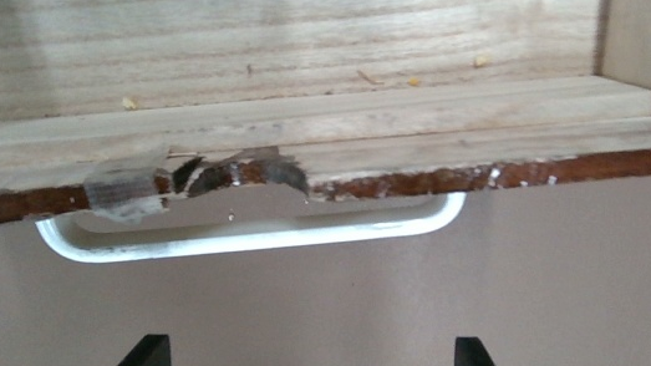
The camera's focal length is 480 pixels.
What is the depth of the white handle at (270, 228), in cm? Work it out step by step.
Real size ≈ 17.7 cm
Opposite edges: (46, 241), (453, 218)
Size in pixels = √((453 - 46)² + (241 - 218)²) = 408 px
Distance from the camera = focal length · real size / size in pixels = 480 · 17.7 / 408 = 20.8 cm
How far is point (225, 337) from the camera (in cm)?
37.3
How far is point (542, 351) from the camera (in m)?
0.40
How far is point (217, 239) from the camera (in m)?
0.21
